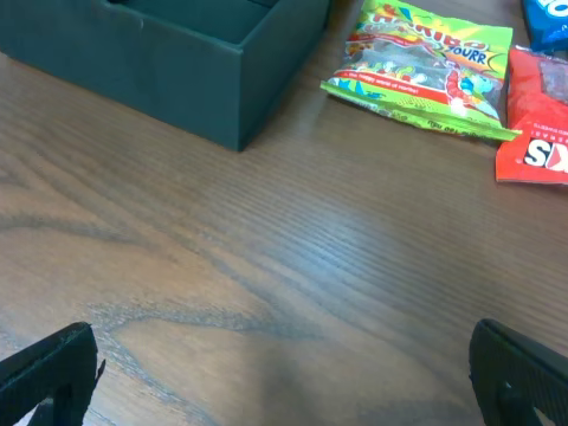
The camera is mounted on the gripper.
Operator: The surface at <447, 315> and the surface at <388, 407>: distance?
A: 4cm
B: 6cm
C: 2cm
Robot: B
Operator: Camera-to-surface at <436, 245> range?
A: 102cm
B: 12cm
C: 24cm
D: 49cm
Robot: C
Operator: How far does the camera sit from the surface at <505, 286>?
A: 46cm
B: 23cm
Robot: B
Operator: depth of the surface at <563, 304>
A: 50cm
B: 110cm
C: 242cm
D: 23cm
Robot: D
Operator: Give the depth of the surface at <447, 315> relative to the camera.
A: 41cm
B: 22cm
Robot: B
Operator: Depth to the surface at <388, 407>, please.
A: 11cm
B: 19cm
Robot: B
Operator: How far does the camera sit from the surface at <78, 53>?
A: 12cm
B: 17cm
C: 35cm
D: 24cm
Robot: D
